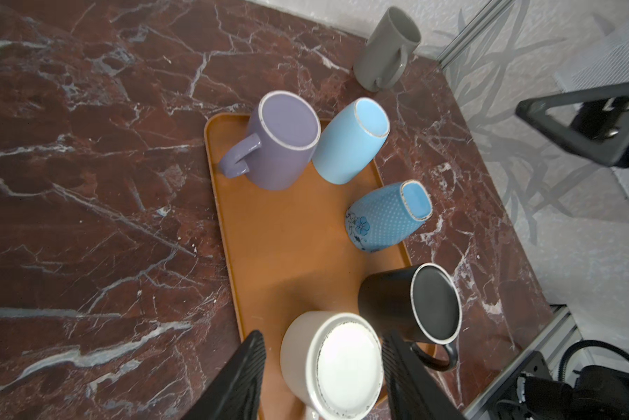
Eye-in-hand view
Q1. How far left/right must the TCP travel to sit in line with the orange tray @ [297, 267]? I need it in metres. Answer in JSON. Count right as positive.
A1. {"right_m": -0.03}

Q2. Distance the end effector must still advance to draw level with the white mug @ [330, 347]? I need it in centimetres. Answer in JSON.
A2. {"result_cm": 7}

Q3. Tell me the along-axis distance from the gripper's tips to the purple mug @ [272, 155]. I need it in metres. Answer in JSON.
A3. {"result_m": 0.20}

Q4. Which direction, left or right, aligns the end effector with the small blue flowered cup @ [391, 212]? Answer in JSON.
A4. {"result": "right"}

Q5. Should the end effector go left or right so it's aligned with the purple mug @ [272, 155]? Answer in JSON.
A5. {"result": "left"}

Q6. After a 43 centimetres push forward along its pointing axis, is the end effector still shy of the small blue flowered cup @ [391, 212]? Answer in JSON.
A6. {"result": false}

